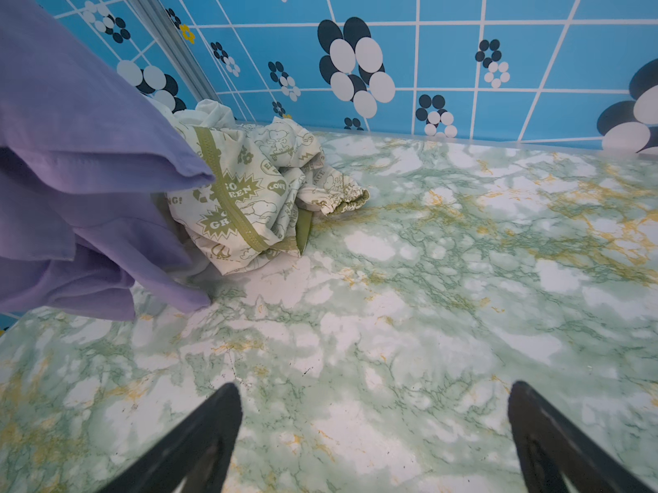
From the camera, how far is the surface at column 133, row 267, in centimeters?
Around 34.5 cm
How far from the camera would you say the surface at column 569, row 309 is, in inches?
Around 10.5 in
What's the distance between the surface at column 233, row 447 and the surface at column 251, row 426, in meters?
Around 0.268 m
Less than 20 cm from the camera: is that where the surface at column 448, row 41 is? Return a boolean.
False
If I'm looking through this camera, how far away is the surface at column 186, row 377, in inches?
Around 15.4 in
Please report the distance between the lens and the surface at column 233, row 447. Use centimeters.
Around 9.6 cm
